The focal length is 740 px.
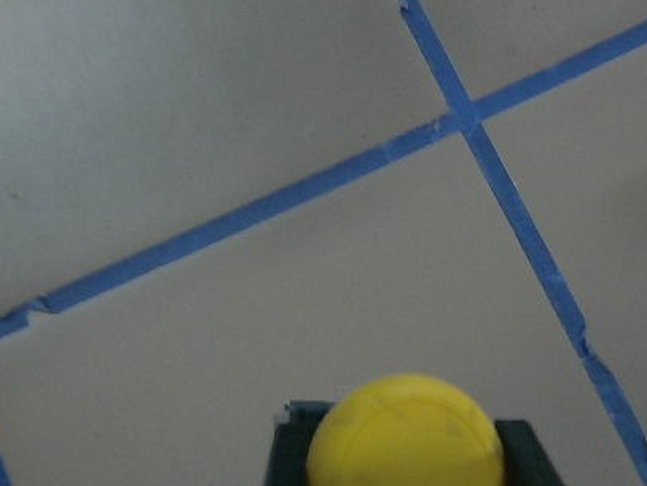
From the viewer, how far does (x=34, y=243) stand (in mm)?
320

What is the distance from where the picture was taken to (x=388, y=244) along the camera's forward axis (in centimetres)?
32.1

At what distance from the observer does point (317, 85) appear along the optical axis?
330mm

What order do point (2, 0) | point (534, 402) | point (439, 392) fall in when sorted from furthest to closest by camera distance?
point (2, 0) → point (534, 402) → point (439, 392)

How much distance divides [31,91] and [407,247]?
179 mm

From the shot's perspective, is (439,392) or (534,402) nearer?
(439,392)

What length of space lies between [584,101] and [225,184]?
165 millimetres

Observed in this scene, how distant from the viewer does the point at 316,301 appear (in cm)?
31.8

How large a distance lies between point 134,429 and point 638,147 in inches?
9.82

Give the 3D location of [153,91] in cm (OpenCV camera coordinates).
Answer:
(-7.5, -6.7, 32.9)

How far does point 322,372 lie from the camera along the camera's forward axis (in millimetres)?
314

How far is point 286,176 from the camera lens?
1.064ft

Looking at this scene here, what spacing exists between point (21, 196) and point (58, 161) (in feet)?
0.070

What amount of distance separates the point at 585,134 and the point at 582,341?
92mm

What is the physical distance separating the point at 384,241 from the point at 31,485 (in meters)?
0.175

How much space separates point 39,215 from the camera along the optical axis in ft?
1.055

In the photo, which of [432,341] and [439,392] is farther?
[432,341]

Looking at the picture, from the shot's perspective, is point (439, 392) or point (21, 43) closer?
point (439, 392)

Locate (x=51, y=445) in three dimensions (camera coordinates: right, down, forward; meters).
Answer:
(-0.110, 0.082, 0.310)

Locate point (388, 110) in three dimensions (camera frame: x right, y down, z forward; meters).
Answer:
(0.029, -0.059, 0.328)

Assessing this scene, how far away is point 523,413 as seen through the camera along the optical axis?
0.313m

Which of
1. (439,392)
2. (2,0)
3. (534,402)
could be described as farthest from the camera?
(2,0)

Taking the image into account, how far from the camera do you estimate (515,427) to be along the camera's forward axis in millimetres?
154
